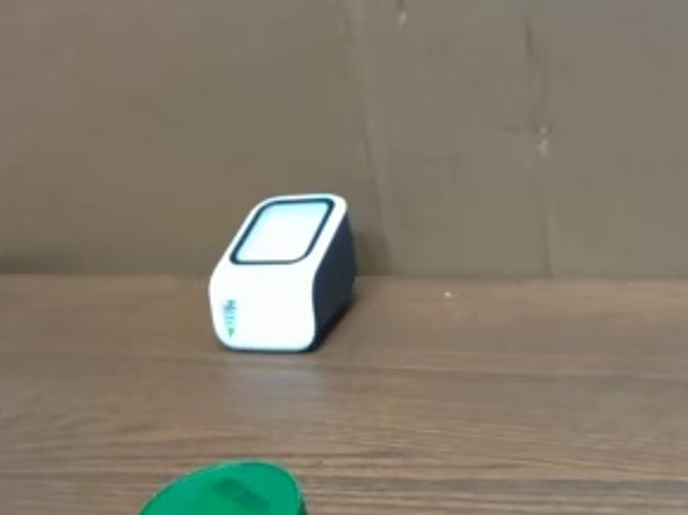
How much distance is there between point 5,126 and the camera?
864mm

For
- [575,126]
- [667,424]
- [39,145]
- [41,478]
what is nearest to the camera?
[667,424]

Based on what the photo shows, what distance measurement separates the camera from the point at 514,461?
0.411 metres

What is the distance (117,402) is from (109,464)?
86 mm

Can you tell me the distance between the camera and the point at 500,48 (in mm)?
589

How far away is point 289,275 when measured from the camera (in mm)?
578

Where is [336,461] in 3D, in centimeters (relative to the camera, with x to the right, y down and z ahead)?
(-0.4, 12.0, 44.3)

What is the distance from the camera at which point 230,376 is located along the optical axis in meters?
0.572

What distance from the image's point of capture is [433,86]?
62.4 centimetres

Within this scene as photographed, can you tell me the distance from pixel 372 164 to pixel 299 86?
92 mm

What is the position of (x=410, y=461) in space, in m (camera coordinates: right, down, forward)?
(0.038, 0.117, 0.429)

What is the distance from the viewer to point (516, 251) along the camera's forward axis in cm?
64.3

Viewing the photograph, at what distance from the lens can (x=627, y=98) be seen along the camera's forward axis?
1.834ft

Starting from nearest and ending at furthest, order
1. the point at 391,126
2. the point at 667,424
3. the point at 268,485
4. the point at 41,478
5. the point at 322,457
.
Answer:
the point at 268,485 → the point at 667,424 → the point at 322,457 → the point at 41,478 → the point at 391,126

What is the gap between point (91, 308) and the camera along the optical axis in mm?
768

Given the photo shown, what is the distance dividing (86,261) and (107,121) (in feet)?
0.581

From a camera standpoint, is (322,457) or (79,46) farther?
(79,46)

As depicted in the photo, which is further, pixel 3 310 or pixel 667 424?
pixel 3 310

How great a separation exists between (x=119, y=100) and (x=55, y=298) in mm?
217

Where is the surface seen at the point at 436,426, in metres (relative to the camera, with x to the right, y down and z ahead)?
(0.057, 0.103, 0.458)

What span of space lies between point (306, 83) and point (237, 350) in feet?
0.779

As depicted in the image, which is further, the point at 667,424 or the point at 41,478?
the point at 41,478

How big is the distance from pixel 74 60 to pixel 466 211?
41.9cm
